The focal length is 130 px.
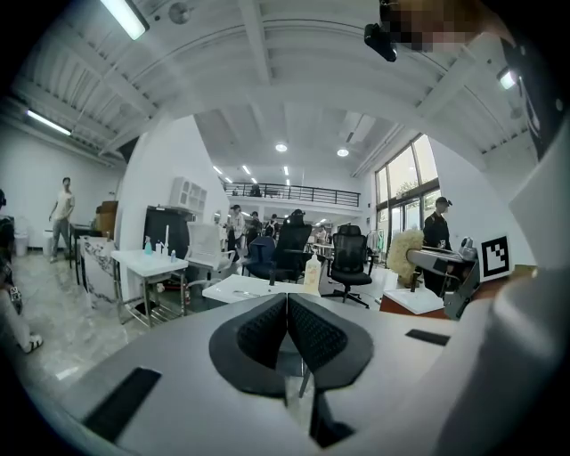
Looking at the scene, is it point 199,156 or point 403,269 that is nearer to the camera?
point 403,269

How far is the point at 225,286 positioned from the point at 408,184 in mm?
5662

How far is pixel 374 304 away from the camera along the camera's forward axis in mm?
1588

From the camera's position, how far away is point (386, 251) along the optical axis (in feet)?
14.737

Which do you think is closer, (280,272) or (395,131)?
(280,272)

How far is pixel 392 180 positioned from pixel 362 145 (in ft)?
6.423

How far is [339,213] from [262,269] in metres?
5.911

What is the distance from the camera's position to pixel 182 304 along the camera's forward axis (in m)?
1.031

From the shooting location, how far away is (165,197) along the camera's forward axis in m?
2.271

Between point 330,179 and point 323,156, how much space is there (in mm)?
1246

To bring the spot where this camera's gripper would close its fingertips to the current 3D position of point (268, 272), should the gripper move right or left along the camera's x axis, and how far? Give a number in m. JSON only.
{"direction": "left", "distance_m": 0.179}

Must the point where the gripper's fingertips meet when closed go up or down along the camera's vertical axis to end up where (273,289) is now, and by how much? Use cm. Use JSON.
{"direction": "down", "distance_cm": 39.0}

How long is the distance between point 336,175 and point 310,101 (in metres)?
6.159

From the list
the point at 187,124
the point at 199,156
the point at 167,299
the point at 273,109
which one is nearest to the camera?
the point at 167,299

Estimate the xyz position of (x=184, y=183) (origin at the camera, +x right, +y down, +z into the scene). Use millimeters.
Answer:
(-2273, -940, 2560)

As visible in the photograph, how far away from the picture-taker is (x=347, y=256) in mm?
1881

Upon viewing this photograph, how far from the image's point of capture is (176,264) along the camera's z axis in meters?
0.976

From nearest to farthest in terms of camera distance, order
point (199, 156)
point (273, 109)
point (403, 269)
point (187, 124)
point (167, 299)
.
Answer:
point (403, 269) < point (167, 299) < point (187, 124) < point (199, 156) < point (273, 109)

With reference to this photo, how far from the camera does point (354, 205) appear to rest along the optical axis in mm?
6504

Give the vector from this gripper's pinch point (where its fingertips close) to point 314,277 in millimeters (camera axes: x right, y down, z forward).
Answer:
(191, 304, 773)

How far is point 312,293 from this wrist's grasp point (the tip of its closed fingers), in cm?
87.2

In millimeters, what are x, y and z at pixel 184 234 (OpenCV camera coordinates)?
(-1266, 115, 1464)

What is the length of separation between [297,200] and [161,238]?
5807 mm

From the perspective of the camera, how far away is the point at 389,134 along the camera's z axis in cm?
339.9

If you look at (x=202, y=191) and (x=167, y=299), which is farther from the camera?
(x=202, y=191)

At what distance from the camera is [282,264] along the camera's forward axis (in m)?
1.729

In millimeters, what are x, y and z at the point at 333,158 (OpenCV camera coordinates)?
(2412, -3420, 6216)
